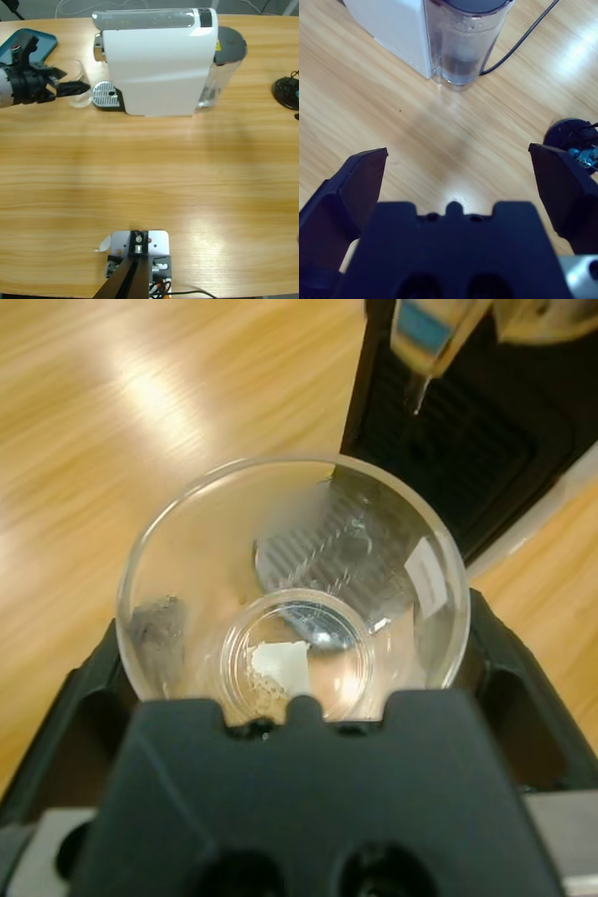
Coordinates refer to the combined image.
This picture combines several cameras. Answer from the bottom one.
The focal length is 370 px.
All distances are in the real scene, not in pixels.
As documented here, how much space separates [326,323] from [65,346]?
0.651ft

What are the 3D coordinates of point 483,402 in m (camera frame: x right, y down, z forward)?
(0.060, -0.063, 0.125)

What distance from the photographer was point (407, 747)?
49mm

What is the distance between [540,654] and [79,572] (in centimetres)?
27.3

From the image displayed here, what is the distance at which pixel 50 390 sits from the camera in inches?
10.33

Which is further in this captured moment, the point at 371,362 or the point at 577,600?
the point at 577,600

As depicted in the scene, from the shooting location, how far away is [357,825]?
4.1cm

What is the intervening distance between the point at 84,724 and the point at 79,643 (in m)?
0.145

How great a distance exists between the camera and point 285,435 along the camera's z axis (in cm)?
26.3

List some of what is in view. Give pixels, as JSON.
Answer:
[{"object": "clear glass tumbler", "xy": [290, 592]}]

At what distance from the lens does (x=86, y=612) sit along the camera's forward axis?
206mm

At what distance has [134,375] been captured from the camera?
27.2cm

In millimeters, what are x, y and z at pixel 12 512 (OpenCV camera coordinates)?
(-176, -52, 226)

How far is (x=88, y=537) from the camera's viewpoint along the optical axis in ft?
0.734

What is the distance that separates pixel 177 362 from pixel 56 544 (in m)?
0.163

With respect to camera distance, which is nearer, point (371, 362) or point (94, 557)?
point (371, 362)

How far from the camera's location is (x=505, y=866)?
3.8cm

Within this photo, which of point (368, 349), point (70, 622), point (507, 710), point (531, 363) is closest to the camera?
point (507, 710)
